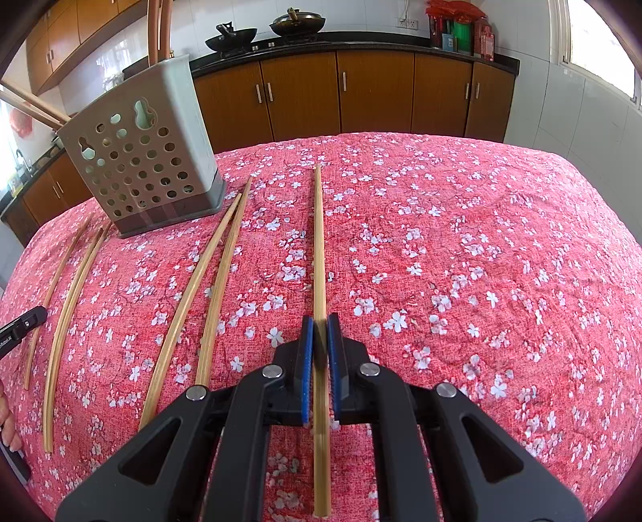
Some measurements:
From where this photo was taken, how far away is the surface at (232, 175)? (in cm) 24.8 centimeters.
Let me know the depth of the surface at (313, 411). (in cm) 9.8 centimeters.
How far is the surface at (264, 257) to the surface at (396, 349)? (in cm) 10.2 centimeters.
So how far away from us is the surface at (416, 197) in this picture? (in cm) 19.9 centimeters.
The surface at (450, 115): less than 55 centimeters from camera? No.
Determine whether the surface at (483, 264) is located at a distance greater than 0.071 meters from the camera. Yes.
